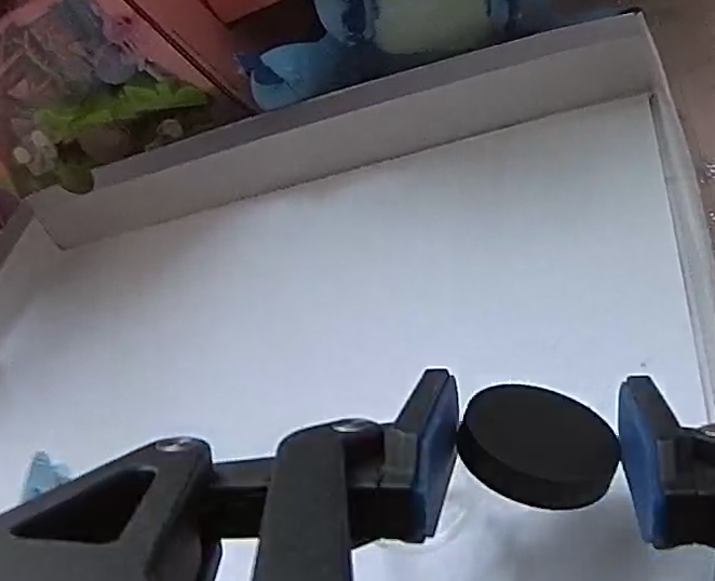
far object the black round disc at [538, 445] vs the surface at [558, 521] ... The surface at [558, 521]
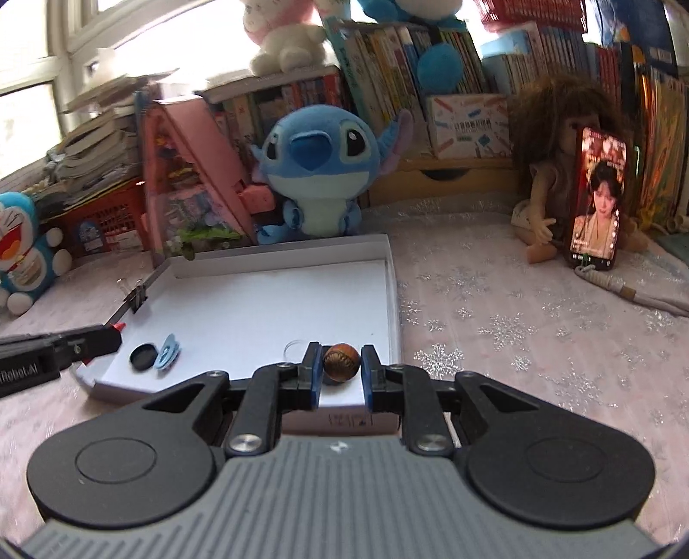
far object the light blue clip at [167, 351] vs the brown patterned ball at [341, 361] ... The light blue clip
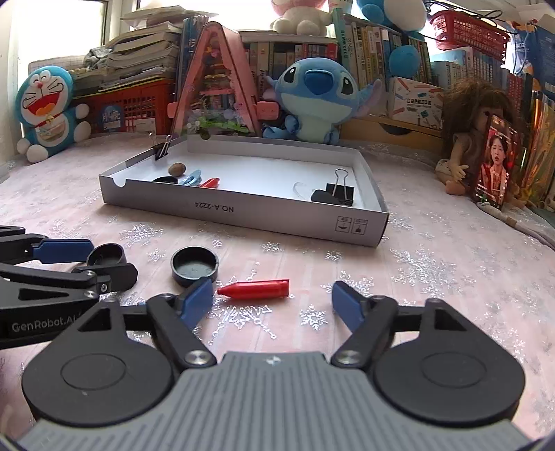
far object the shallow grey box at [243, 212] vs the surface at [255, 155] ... The surface at [255, 155]
